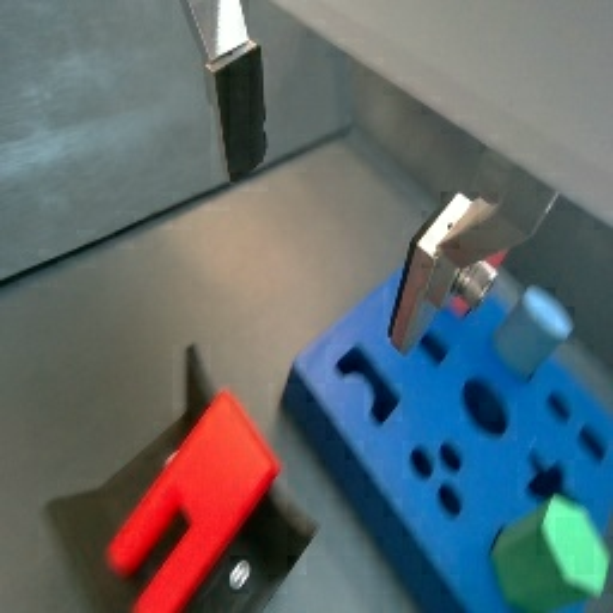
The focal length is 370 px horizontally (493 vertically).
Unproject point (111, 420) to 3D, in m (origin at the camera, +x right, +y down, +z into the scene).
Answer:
(-0.145, 0.066, 0.287)

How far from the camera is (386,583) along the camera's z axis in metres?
0.278

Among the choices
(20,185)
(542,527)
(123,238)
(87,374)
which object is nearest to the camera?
(542,527)

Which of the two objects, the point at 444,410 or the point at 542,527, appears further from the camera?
the point at 444,410

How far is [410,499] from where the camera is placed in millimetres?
261

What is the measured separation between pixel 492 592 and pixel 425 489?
0.061 meters

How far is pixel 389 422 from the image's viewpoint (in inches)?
11.34

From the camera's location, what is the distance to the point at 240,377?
33.3 cm

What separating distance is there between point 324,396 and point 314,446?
0.146ft

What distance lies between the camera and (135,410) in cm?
29.5

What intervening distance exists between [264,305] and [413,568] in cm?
21.6

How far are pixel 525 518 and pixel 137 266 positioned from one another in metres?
0.356

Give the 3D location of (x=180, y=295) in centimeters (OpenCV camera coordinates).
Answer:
(-11.5, -0.8, 36.0)

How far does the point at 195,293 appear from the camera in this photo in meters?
0.365

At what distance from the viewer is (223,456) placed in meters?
0.222

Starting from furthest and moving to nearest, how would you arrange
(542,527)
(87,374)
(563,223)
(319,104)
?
(319,104) > (563,223) > (87,374) > (542,527)

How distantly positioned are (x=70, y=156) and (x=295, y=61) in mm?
311

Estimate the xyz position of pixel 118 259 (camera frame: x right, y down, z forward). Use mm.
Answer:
(-176, -34, 362)

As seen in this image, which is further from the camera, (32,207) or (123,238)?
(123,238)

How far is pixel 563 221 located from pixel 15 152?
22.89 inches

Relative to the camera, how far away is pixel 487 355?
0.350 metres

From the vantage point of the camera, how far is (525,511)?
0.279m

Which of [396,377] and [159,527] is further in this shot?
[396,377]
